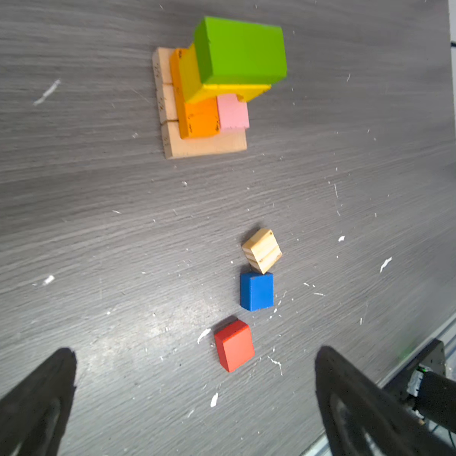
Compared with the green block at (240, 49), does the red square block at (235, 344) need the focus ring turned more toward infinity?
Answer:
yes
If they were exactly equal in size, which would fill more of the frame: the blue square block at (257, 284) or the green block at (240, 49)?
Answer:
the green block
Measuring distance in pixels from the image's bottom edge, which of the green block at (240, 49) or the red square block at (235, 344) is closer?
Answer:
the red square block
